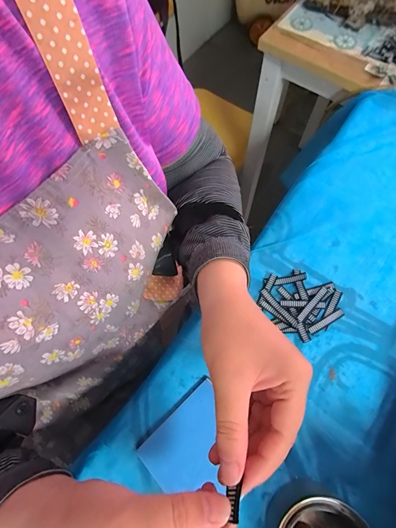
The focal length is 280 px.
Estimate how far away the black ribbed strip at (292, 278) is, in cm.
34.2
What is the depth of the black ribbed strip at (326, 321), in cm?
32.5
